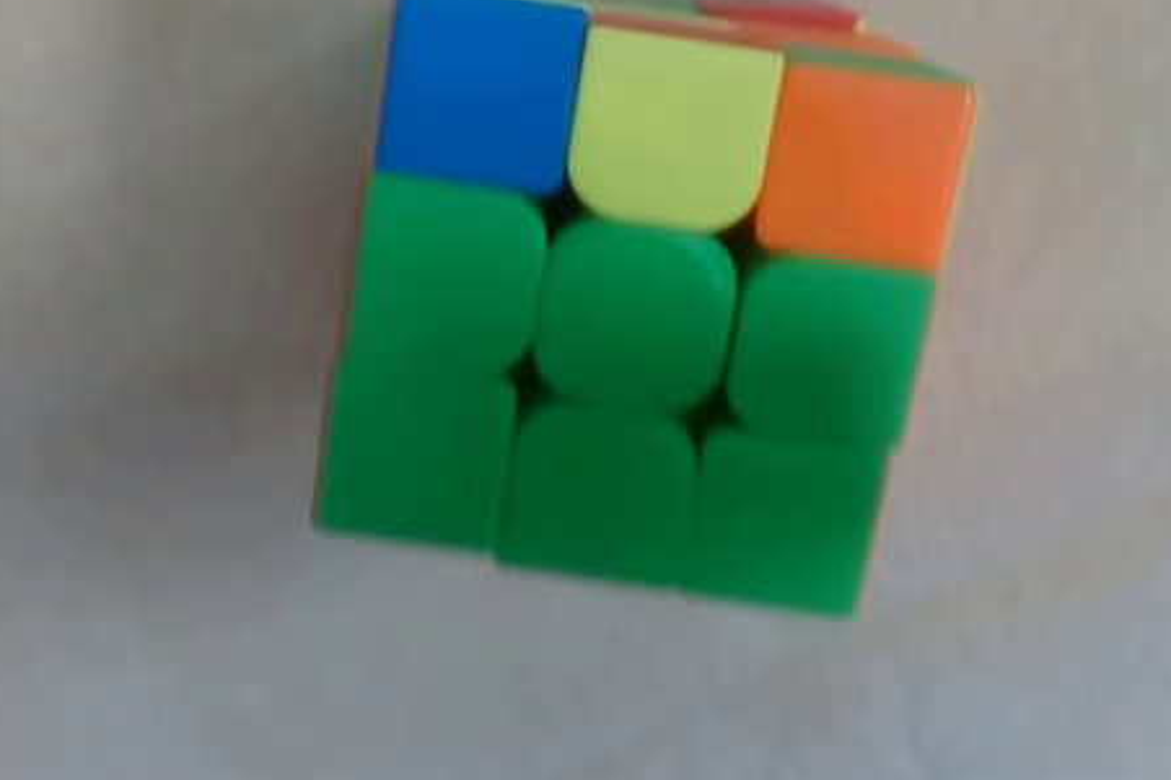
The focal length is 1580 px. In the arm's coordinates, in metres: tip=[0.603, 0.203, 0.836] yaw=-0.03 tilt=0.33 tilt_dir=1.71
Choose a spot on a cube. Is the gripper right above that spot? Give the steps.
Cube: pixel (638, 312)
Going straight down, the gripper lands at: (583, 541)
Error right in the picture ≈ 0.005 m
Error up in the picture ≈ 0.021 m
Picture right, in the arm's axes = (cos(yaw), sin(yaw)) = (cos(-0.03), sin(-0.03)) = (1.000, -0.030)
Picture up, in the arm's axes = (-sin(yaw), cos(yaw)) = (0.030, 1.000)
Move = error right × picture right + error up × picture up = 0.005 × (1.000, -0.030) + 0.021 × (0.030, 1.000) = (0.006, 0.021) m
New position = tip + move = (0.603, 0.203) + (0.006, 0.021) = (0.609, 0.224) m
Length of the move = √(0.006² + 0.021²) = 0.022 m
Lined up (within 0.02 m)? 0.022 ≥ 0.02, so no
